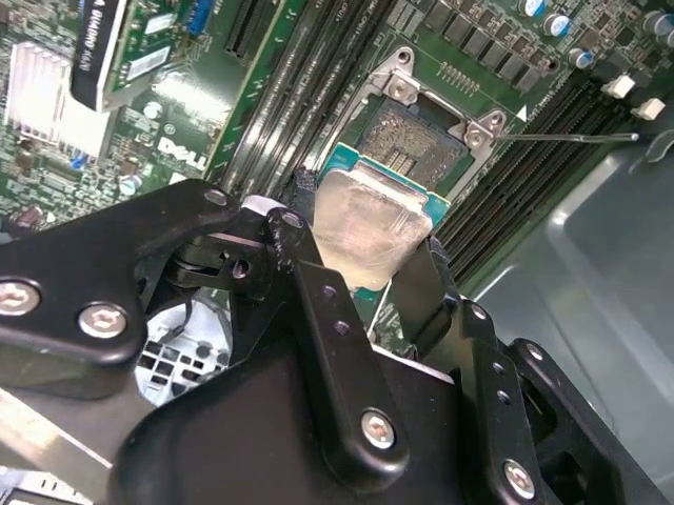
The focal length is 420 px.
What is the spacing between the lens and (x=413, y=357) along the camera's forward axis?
0.405 ft

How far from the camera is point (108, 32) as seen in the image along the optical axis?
123 mm

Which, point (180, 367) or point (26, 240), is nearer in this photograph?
point (26, 240)

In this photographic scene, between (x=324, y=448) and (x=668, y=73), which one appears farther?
(x=668, y=73)

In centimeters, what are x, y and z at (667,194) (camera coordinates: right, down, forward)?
(14.7, -2.5, 18.2)

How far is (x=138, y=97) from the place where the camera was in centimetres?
20.2

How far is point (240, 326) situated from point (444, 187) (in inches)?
6.07

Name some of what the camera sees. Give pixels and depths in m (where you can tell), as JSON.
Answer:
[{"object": "cpu", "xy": [370, 220], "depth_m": 0.142}, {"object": "thin wire lever", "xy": [569, 138]}]

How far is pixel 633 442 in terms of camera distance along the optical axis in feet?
0.492

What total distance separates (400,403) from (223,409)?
3.4 centimetres

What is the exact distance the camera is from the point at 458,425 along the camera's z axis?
0.081 metres

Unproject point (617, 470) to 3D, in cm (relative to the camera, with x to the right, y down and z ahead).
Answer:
(5.7, 4.4, 8.3)

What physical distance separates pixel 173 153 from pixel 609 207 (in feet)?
0.735

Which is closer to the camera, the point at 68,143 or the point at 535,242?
the point at 68,143

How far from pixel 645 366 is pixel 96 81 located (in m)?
0.219

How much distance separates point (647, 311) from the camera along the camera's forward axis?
0.167m

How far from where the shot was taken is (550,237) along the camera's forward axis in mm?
231

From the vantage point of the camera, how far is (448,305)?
12.3 cm
